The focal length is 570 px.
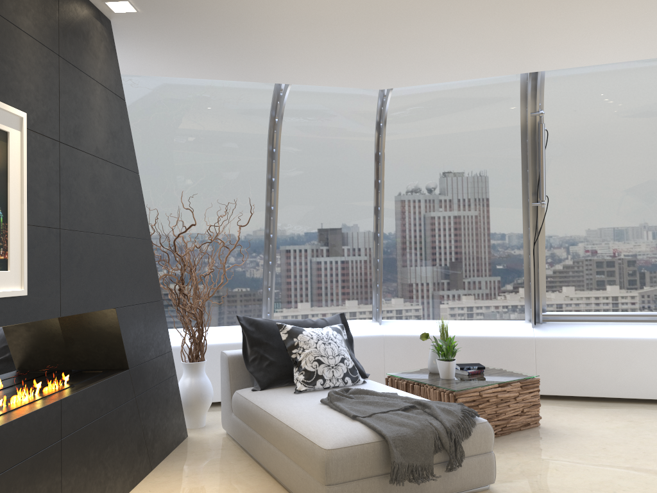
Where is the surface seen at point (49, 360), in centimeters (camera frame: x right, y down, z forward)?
(-165, 67, 336)

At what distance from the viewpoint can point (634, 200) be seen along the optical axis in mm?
5629

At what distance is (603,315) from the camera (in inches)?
229

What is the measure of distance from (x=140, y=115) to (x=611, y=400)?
535cm

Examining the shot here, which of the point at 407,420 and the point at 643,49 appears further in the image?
the point at 643,49

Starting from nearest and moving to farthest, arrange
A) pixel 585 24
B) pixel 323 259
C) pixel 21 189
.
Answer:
pixel 21 189
pixel 585 24
pixel 323 259

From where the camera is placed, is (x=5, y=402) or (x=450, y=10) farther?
(x=450, y=10)

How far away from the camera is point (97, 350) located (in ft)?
11.6

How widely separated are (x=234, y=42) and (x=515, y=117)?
3132 mm

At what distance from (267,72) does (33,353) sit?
2599 mm

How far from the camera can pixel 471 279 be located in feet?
20.6

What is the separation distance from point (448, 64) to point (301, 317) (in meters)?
3.28

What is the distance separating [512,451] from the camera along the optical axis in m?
4.15

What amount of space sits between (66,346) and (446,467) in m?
2.42

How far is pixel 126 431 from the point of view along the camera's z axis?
11.6 feet

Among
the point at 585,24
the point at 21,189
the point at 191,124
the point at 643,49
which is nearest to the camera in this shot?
the point at 21,189

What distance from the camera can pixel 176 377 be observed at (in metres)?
4.46

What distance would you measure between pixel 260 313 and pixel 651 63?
4.53 meters

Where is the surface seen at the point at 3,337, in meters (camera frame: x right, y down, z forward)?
(-1.68, 0.47, 2.95)

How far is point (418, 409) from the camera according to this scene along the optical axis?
3.55 m

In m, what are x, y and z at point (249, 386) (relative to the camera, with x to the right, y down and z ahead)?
(-0.65, 1.14, 4.66)

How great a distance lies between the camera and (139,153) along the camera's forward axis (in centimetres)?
556

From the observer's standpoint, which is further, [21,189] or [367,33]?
[367,33]
